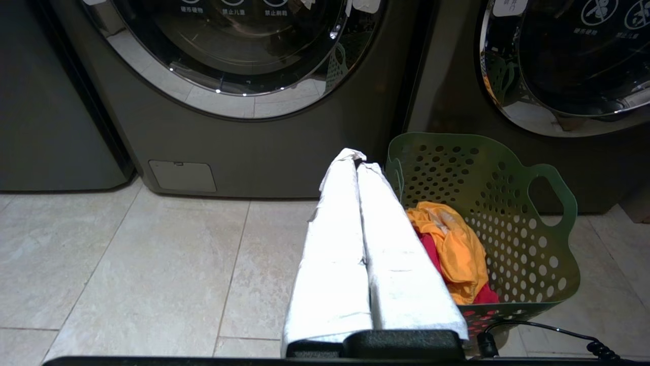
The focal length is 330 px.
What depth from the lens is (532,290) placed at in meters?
0.575

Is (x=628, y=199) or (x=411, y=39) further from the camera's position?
(x=628, y=199)

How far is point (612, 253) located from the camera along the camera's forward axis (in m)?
0.888

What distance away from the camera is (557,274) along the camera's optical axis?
0.524 metres

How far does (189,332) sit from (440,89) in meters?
0.740

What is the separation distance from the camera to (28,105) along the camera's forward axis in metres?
0.730

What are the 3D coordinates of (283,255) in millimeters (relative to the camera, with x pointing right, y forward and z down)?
(-104, 838, 177)

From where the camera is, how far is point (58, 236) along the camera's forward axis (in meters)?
0.845

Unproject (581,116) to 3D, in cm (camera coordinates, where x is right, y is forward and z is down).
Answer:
(53.7, 68.3, -14.4)

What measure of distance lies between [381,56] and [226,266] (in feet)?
1.955

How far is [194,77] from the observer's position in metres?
0.664

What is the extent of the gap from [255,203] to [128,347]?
446 mm

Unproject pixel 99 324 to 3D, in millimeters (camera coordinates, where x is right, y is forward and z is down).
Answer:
(-481, 699, 296)

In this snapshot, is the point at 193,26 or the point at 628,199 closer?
the point at 193,26

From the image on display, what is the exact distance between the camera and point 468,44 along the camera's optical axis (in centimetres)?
61.8

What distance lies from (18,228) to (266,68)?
791 mm

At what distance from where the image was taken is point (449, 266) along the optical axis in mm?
641

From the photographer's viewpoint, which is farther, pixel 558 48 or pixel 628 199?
pixel 628 199

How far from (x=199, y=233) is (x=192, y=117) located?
1.021ft

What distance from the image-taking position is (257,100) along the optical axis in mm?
700

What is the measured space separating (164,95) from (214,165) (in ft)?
0.689
